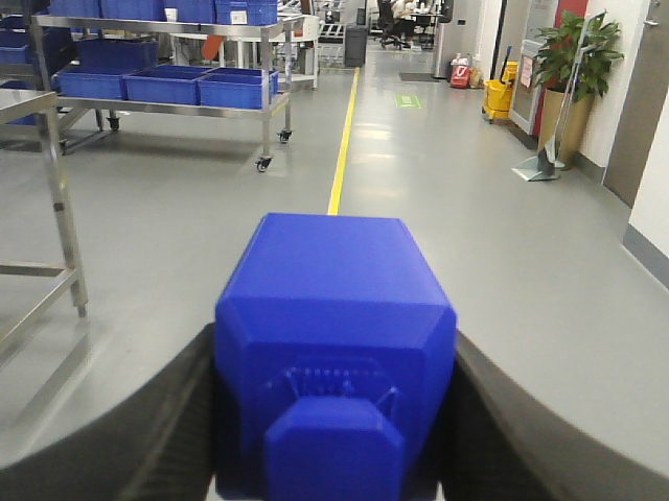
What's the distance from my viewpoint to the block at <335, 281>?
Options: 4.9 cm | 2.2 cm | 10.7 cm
10.7 cm
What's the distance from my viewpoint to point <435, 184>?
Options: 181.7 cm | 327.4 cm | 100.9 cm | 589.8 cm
327.4 cm
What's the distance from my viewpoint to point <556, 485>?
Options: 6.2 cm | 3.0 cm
6.2 cm
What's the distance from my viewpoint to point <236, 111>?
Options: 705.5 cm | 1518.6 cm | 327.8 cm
327.8 cm
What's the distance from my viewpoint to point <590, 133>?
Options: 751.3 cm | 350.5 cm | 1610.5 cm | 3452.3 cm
350.5 cm
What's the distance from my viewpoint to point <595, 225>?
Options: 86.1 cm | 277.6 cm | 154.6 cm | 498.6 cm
277.6 cm
